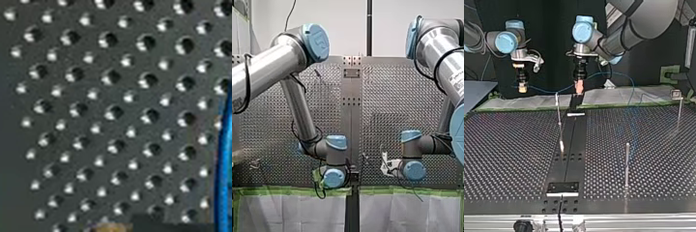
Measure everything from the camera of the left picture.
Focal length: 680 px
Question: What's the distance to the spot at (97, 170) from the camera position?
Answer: The depth is 15 inches.

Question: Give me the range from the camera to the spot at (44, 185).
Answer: 16 inches or so.

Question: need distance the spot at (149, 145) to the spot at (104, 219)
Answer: That's roughly 2 inches.

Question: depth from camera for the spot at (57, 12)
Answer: Roughly 14 inches.

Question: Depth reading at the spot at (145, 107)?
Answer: The camera is 14 inches from the spot at (145, 107).

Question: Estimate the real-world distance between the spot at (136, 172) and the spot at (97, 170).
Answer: Around 1 inch, point to point.

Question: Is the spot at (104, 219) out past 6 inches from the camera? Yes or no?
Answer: Yes

